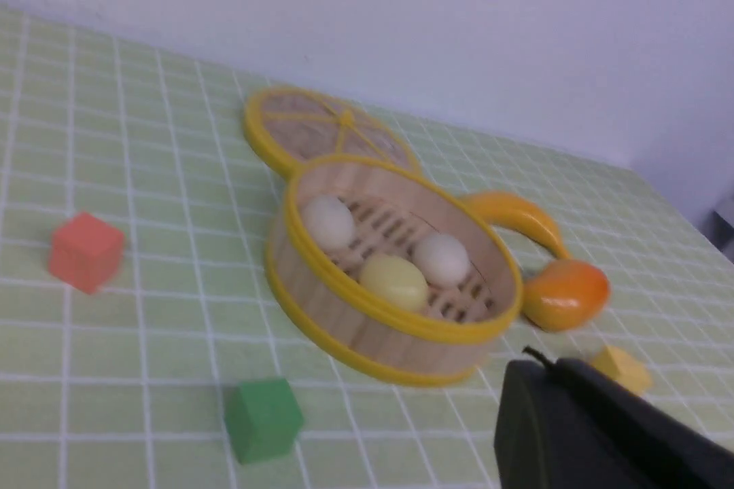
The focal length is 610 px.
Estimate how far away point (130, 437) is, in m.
0.363
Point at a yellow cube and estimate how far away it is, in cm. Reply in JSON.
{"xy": [612, 362], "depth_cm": 56.1}
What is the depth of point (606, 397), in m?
0.096
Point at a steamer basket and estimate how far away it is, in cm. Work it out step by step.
Position in the image: (421, 348)
Opposite edges: (281, 203), (492, 342)
Size in pixels = sqrt((492 - 281)^2 + (342 - 203)^2) = 253 px
True size ≈ 19.8 cm
Distance from the camera = focal length * true size / size in pixels = 610 * 19.8 / 253 = 47.7 cm
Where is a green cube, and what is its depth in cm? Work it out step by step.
Position in the image: (261, 409)
Opposite edges: (254, 381), (273, 457)
Size in pixels = sqrt((273 - 254)^2 + (457 - 381)^2) = 78 px
True size ≈ 4.9 cm
Distance from the camera = focal length * true size / size in pixels = 610 * 4.9 / 78 = 38.3 cm
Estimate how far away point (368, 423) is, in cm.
43.9
